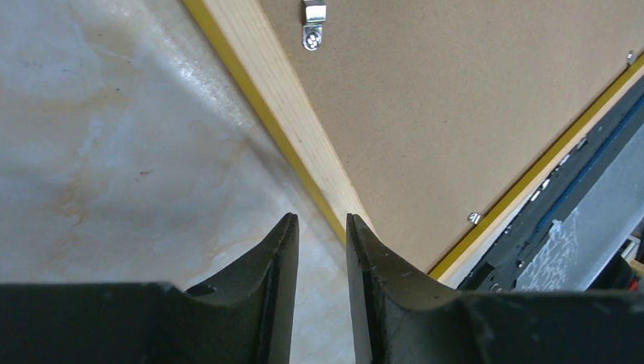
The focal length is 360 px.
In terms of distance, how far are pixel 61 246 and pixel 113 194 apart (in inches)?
0.97

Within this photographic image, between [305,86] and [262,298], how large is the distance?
0.297 ft

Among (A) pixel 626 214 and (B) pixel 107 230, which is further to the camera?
(A) pixel 626 214

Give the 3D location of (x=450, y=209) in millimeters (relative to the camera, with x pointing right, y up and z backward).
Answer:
(90, -19, -246)

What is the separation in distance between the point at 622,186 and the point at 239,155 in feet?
2.016

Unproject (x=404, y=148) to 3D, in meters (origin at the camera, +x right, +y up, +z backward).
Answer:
(0.043, 0.018, -0.187)

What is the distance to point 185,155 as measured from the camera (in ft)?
0.433

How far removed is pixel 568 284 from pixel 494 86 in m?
0.571

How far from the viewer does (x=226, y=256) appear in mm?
165

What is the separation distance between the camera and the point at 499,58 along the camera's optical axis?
0.199 m

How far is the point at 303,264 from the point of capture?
0.198 metres

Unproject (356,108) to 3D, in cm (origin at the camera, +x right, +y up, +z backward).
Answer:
(1.5, 3.2, -15.6)

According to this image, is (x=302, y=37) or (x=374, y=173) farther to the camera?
(x=374, y=173)

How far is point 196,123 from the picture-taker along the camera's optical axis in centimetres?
12.9

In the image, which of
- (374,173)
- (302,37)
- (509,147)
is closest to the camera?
(302,37)

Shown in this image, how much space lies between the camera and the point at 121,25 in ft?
0.338

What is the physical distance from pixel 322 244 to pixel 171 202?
91mm

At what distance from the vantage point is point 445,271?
27.2 centimetres

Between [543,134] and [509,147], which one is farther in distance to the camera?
[543,134]

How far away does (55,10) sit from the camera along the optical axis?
0.093 metres

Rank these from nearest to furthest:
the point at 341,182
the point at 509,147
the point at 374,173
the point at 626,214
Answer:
the point at 341,182, the point at 374,173, the point at 509,147, the point at 626,214

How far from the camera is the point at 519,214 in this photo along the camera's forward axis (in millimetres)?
357

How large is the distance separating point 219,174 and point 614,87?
353 mm
